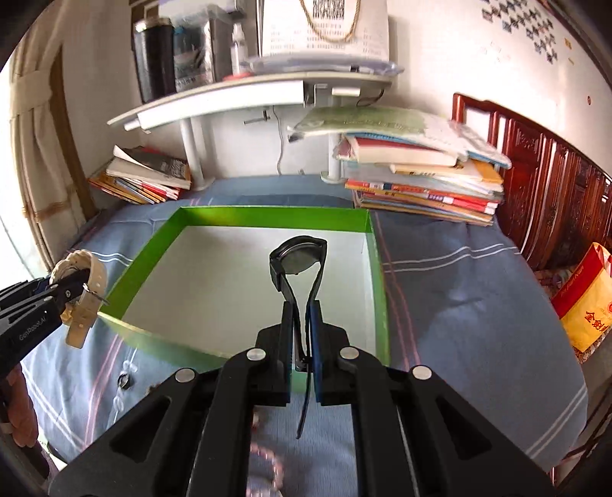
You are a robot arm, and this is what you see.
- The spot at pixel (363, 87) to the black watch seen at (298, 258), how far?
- approx. 24.8 cm
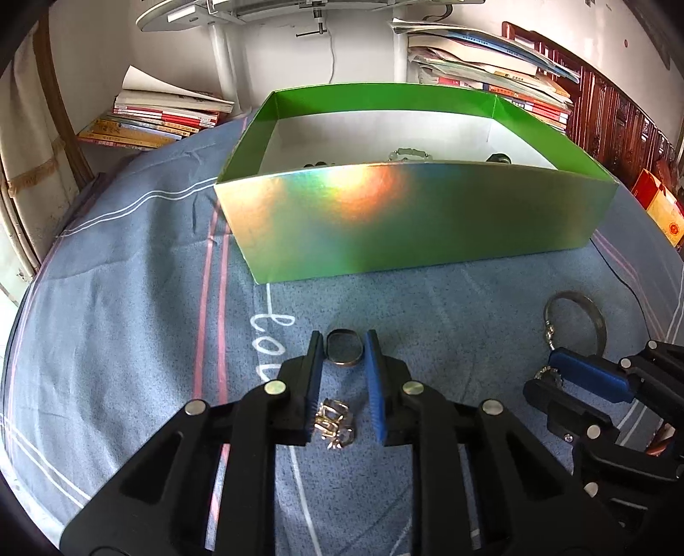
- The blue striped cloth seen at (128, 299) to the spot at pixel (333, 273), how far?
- approx. 16.1 cm
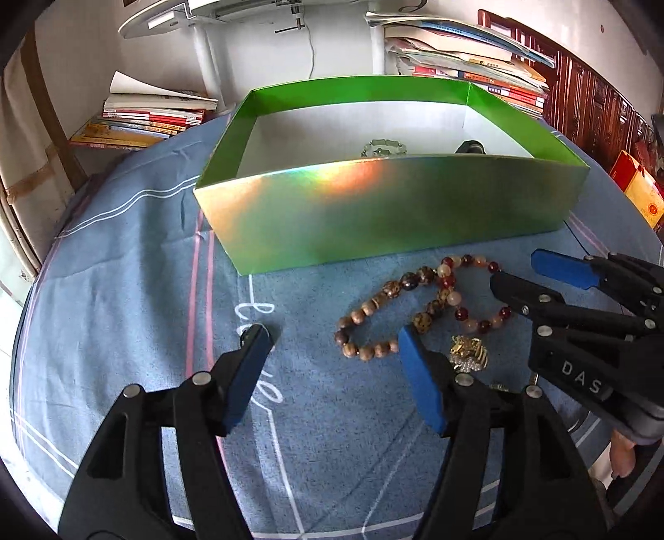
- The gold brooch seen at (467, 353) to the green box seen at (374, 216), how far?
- approx. 8.7 cm
